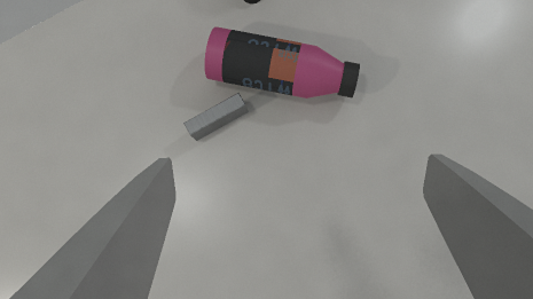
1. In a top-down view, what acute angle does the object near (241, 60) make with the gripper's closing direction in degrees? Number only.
13
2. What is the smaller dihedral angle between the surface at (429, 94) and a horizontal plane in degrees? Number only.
0
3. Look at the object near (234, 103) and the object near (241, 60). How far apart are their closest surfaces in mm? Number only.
8
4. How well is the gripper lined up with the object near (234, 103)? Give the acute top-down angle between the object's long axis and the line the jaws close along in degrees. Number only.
29
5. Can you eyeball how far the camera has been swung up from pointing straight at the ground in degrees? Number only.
10
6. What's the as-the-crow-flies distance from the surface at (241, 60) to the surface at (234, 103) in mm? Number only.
37
